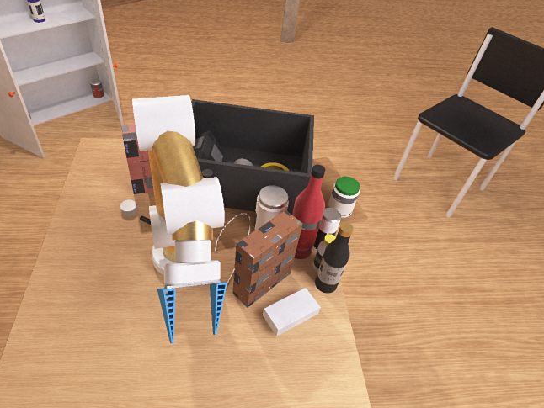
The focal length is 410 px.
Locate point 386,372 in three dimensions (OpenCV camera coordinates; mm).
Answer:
(474, 701, 1717)

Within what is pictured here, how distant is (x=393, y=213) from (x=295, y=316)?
1.549 m

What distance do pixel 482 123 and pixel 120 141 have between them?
1.882 metres

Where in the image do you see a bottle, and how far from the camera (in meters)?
[309, 212], 1.006 meters

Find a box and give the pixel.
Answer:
(290, 311)

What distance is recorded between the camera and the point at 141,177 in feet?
3.944

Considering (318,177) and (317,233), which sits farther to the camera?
(317,233)

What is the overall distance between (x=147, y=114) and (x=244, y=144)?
649mm

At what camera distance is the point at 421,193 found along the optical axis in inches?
98.94

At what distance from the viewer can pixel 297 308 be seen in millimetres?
995

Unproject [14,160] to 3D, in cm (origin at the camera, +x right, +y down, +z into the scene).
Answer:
(-150.9, -25.7, 234.3)

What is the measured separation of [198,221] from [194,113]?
64.4cm

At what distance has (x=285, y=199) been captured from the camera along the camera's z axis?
3.620 feet

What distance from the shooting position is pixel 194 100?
132.5cm

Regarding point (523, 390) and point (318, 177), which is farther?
point (523, 390)

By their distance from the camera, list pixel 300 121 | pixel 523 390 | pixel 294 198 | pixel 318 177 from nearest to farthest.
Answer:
pixel 318 177 < pixel 294 198 < pixel 300 121 < pixel 523 390

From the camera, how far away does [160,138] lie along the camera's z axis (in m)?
0.811

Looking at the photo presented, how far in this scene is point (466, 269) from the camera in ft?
7.036

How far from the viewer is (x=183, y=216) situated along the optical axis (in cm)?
78.5
